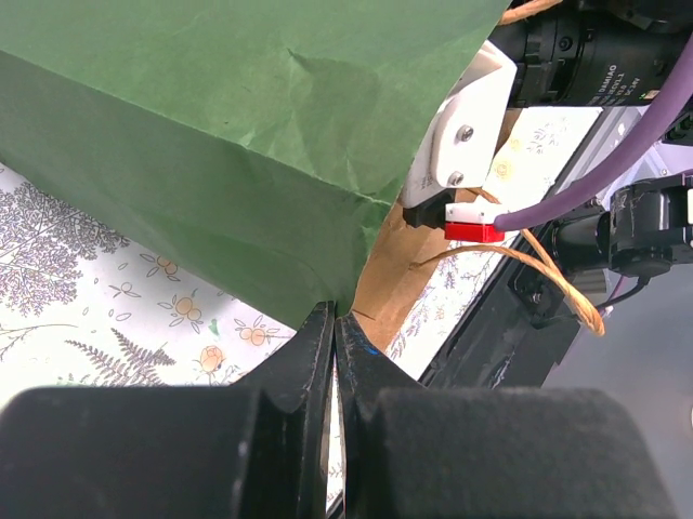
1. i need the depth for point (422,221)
About 16.9 cm from the camera.
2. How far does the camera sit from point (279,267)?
Somewhere near 14.1 cm.
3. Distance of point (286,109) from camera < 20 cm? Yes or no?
Yes
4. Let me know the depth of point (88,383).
It's 28.0 cm away.
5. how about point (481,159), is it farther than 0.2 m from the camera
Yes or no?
No
